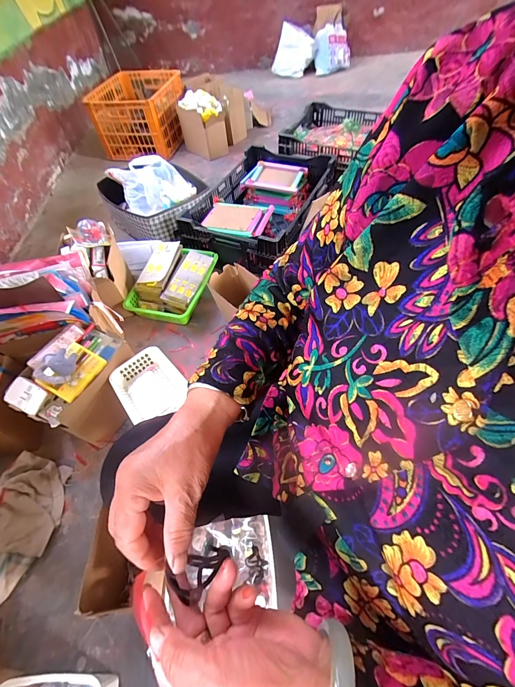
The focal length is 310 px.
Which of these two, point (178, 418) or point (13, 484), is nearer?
point (178, 418)

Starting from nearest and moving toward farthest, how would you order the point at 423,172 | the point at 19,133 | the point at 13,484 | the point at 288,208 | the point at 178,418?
the point at 423,172
the point at 178,418
the point at 13,484
the point at 288,208
the point at 19,133

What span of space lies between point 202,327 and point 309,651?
90.9 centimetres

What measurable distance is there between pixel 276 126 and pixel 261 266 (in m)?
1.49

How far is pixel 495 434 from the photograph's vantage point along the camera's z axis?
0.15 meters

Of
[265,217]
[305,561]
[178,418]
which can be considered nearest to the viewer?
[178,418]

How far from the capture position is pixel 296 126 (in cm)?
140.7

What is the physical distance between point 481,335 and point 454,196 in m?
0.08

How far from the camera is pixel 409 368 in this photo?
181 mm

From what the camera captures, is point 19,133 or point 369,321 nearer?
point 369,321

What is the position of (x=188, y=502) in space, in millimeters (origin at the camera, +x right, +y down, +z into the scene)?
(-52, 120, 231)

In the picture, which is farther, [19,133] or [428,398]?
[19,133]

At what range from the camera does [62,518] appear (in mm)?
731

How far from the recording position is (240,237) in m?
1.05

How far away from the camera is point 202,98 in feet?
5.32

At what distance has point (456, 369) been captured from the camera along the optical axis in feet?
0.53

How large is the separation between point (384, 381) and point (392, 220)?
0.10 metres

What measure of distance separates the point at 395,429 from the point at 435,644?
120 mm

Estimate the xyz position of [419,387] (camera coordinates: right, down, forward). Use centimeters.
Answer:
(9.3, 2.5, 17.6)

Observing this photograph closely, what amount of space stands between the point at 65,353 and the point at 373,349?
68.6cm

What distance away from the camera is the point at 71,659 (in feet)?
1.93

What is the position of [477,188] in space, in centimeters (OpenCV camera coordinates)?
(7.9, -5.5, 11.0)

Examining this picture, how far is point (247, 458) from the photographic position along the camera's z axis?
381 millimetres
